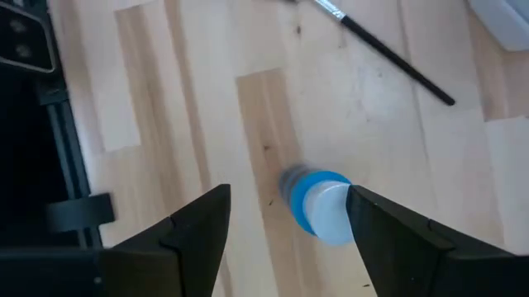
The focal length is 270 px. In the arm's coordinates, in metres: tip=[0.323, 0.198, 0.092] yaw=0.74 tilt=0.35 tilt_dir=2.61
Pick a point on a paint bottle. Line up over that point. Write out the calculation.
Paint bottle: at (312, 188)
Where the gripper would land: (291, 169)
Offset right in the image ≈ 0.011 m
Offset up in the image ≈ 0.000 m
Image right, in the arm's axes = (cos(yaw), sin(yaw)) = (cos(0.74), sin(0.74)) = (0.738, 0.674)
Image up, in the arm's axes = (-sin(yaw), cos(yaw)) = (-0.674, 0.738)
Move = offset right · image right + offset up · image up = 0.011 · (0.738, 0.674) + 0.000 · (-0.674, 0.738) = (0.008, 0.007) m
Target = tip + move = (0.323, 0.198) + (0.008, 0.007) = (0.331, 0.205) m
Length of the move = √(0.008² + 0.007²) = 0.011 m
Lined up to begin with (within 0.02 m)? 0.011 < 0.02, so yes
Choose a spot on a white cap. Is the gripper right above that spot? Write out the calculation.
White cap: at (326, 197)
Where the gripper would land: (291, 169)
Offset right in the image ≈ 0.016 m
Offset up in the image ≈ -0.002 m
Image right, in the arm's axes = (cos(yaw), sin(yaw)) = (cos(0.74), sin(0.74)) = (0.738, 0.674)
Image up, in the arm's axes = (-sin(yaw), cos(yaw)) = (-0.674, 0.738)
Move = offset right · image right + offset up · image up = 0.016 · (0.738, 0.674) + (-0.002) · (-0.674, 0.738) = (0.013, 0.009) m
Target = tip + move = (0.323, 0.198) + (0.013, 0.009) = (0.336, 0.207) m
Length of the move = √(0.013² + 0.009²) = 0.016 m
Lined up (within 0.02 m)? 0.016 < 0.02, so yes
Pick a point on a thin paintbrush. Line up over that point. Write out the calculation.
Thin paintbrush: at (345, 21)
Where the gripper would land: (291, 169)
Offset right in the image ≈ 0.039 m
Offset up in the image ≈ 0.113 m
Image right, in the arm's axes = (cos(yaw), sin(yaw)) = (cos(0.74), sin(0.74)) = (0.738, 0.674)
Image up, in the arm's axes = (-sin(yaw), cos(yaw)) = (-0.674, 0.738)
Move = offset right · image right + offset up · image up = 0.039 · (0.738, 0.674) + 0.113 · (-0.674, 0.738) = (-0.047, 0.110) m
Target = tip + move = (0.323, 0.198) + (-0.047, 0.110) = (0.276, 0.308) m
Length of the move = √((-0.047)² + 0.110²) = 0.120 m
Lined up to begin with (within 0.02 m)? 0.120 ≥ 0.02, so no
